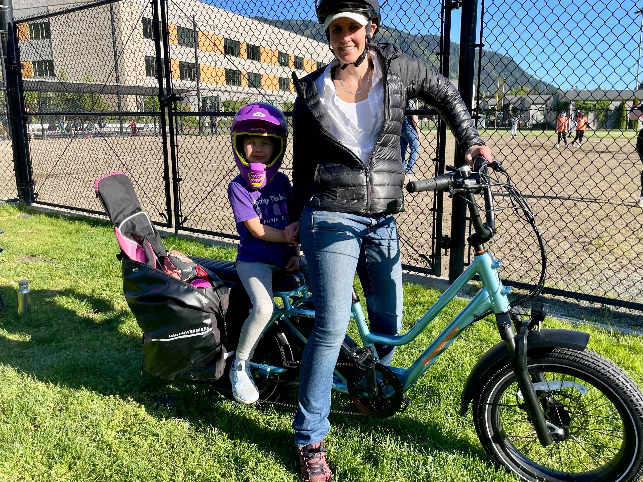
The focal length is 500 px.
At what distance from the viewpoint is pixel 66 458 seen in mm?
2647

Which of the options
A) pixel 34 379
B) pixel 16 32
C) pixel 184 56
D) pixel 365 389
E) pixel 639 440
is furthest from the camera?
pixel 184 56

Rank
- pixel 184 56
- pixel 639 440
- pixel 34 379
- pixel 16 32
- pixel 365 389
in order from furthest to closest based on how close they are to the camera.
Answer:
pixel 184 56 → pixel 16 32 → pixel 34 379 → pixel 365 389 → pixel 639 440

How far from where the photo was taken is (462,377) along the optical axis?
328 cm

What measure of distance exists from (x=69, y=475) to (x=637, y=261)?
577 centimetres

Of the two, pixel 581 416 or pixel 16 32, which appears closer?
pixel 581 416

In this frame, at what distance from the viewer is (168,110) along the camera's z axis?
6.17m

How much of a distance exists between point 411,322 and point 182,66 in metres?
11.8

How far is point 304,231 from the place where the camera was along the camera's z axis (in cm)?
237

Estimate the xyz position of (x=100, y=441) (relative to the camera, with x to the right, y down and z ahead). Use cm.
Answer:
(-123, 111, 278)

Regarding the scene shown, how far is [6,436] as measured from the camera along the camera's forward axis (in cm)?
280

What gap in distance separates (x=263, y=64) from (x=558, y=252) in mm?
7501

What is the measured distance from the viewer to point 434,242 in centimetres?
482

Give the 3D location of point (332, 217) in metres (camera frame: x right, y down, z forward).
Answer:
(0.05, -0.11, 2.31)

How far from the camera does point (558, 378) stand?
2.29 m

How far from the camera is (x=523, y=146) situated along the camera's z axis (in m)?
23.9

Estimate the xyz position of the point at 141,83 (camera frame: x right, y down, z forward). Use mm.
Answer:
(-11081, -9695, 30629)

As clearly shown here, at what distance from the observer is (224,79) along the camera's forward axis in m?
12.8

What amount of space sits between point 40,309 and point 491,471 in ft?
13.2

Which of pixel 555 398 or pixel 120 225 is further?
pixel 120 225

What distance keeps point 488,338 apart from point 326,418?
174 centimetres

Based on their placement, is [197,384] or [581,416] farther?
[197,384]

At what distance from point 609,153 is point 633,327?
67.3 feet
